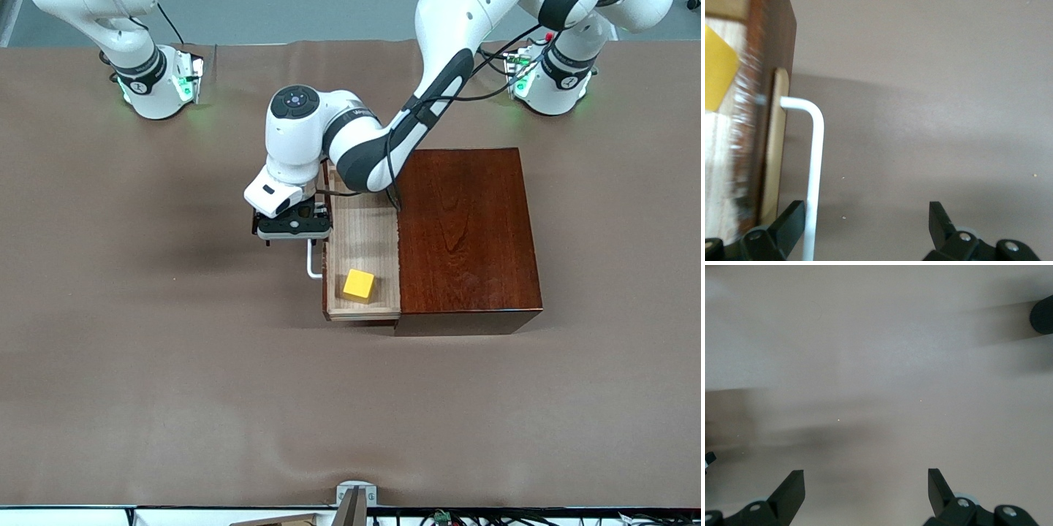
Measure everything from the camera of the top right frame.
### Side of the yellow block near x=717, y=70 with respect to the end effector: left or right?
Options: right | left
left

